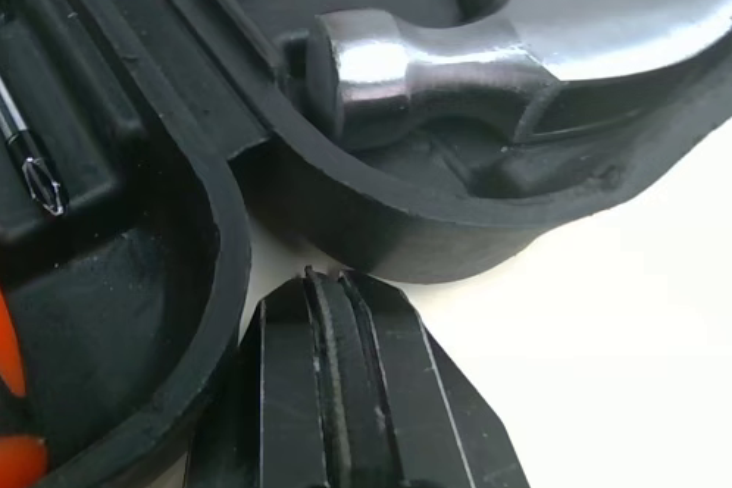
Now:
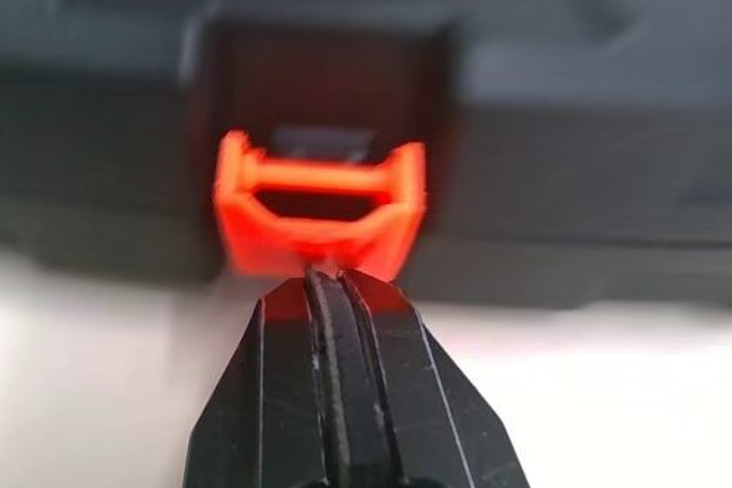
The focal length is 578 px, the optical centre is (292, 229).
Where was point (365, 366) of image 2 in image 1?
on the gripper
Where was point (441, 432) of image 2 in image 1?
on the gripper
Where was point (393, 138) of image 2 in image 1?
moved
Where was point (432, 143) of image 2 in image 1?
moved
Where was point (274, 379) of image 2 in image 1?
on the gripper
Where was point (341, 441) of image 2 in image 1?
on the gripper
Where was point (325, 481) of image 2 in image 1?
on the gripper
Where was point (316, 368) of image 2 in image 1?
on the gripper
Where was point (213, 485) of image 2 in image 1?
on the gripper
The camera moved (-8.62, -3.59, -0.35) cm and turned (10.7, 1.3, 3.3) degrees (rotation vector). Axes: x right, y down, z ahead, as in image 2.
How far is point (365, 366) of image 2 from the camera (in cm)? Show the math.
Same point in image 1: it moves with the camera, so can't triangulate
Depth by eye ≈ 6.5 cm
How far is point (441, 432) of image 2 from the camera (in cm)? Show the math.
Same point in image 1: it moves with the camera, so can't triangulate
Depth by eye ≈ 5.9 cm
